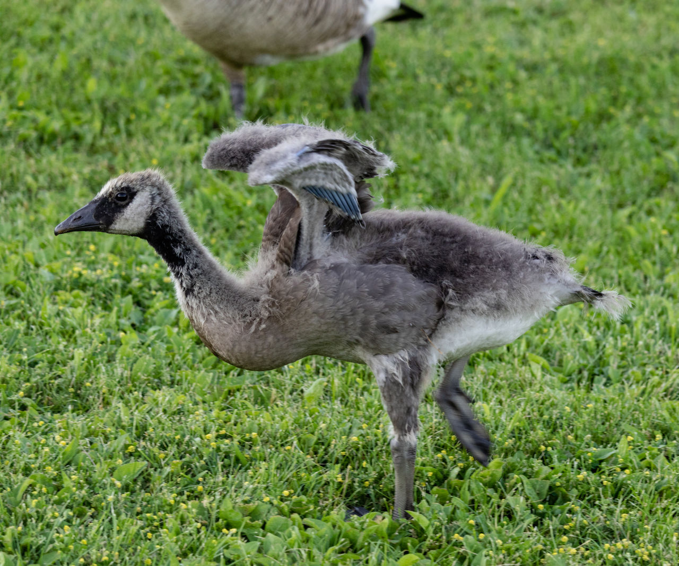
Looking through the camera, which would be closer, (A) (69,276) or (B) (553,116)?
(A) (69,276)

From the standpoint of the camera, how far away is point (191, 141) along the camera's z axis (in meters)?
14.6

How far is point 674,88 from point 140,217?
398 inches

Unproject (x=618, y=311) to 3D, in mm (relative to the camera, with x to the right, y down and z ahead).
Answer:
(1444, 146, 8594)

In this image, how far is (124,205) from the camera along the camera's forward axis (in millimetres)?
7949

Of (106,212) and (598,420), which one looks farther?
(598,420)

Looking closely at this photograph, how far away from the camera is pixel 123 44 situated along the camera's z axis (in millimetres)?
16953

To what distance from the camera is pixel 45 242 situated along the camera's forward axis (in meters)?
11.7

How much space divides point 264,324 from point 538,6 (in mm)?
13790

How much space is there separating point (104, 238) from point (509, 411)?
3.69 metres

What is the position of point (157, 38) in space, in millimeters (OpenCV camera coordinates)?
(-1892, -2540, 17234)

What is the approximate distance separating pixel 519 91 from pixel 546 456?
27.2 ft

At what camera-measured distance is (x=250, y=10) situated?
44.6 feet

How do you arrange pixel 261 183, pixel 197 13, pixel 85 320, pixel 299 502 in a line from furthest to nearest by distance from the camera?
1. pixel 197 13
2. pixel 85 320
3. pixel 299 502
4. pixel 261 183

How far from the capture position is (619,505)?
8.24 metres

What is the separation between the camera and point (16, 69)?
1538 centimetres

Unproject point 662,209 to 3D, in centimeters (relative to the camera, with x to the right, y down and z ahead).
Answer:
(262, -59, 1346)

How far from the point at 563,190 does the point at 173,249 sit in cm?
658

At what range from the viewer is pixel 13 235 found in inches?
468

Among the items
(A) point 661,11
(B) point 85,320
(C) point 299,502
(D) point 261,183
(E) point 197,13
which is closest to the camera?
(D) point 261,183

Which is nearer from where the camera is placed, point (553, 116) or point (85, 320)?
point (85, 320)

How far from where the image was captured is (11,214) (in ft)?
40.4

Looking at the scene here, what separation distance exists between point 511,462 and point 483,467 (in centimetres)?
17
